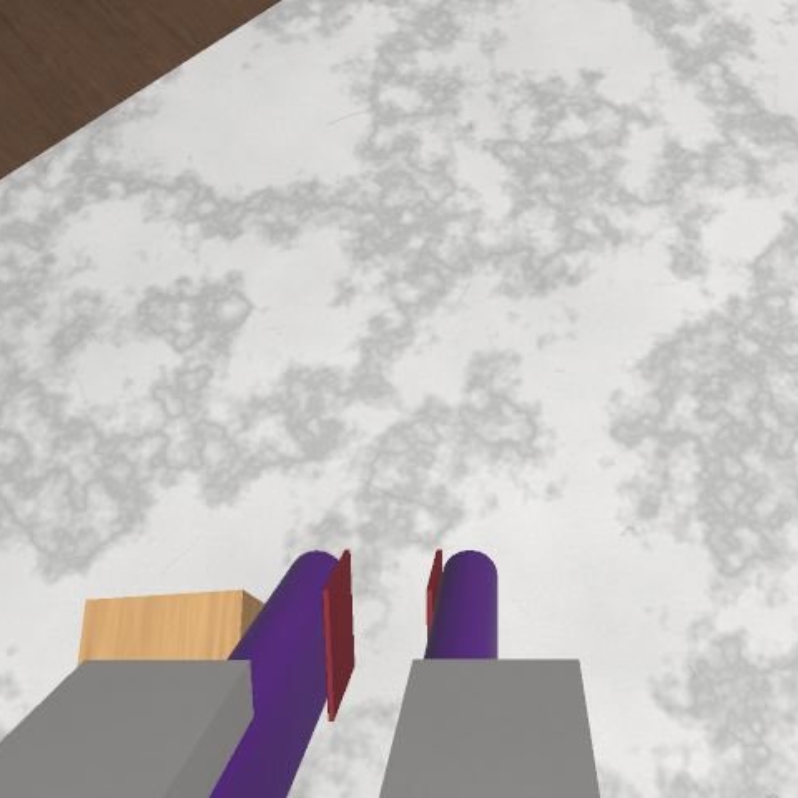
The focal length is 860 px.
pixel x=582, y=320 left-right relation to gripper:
right
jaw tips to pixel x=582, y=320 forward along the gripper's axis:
90 millimeters
